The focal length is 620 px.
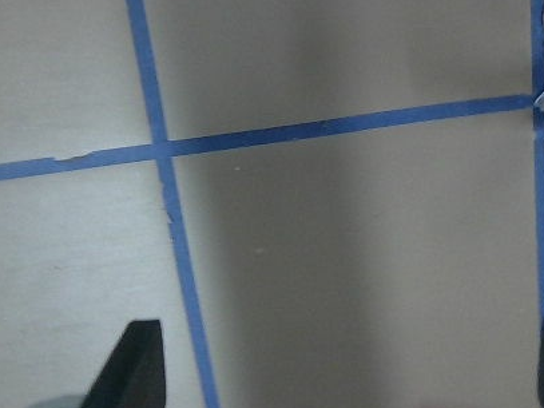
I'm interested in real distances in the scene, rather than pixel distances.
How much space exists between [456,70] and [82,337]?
279 millimetres

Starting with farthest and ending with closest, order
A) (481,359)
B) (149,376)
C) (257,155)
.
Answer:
(481,359) > (257,155) > (149,376)

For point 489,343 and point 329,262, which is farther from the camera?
point 489,343

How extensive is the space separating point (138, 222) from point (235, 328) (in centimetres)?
9.2

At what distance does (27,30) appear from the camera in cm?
33.6

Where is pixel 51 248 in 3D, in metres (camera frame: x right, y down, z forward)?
(-0.129, 0.026, 0.371)

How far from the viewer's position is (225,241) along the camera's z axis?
14.95 inches

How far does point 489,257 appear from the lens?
15.73 inches

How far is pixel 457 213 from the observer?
0.389 meters

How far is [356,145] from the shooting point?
0.371 m

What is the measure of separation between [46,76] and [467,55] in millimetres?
241

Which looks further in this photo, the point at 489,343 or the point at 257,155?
the point at 489,343

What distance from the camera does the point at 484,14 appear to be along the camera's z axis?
1.167 ft

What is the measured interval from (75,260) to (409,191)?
0.676 ft

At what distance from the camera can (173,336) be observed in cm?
39.4

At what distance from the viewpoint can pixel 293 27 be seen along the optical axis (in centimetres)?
34.8

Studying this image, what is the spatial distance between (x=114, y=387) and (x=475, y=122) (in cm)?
31.4

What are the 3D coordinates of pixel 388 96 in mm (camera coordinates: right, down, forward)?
(69, -64, 364)

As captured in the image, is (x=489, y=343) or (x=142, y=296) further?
(x=489, y=343)

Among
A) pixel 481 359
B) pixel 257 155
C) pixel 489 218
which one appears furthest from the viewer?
pixel 481 359

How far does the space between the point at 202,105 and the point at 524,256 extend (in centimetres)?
23.0

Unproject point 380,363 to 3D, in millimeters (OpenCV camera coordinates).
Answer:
(72, 106, 413)

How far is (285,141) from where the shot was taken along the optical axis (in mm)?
366
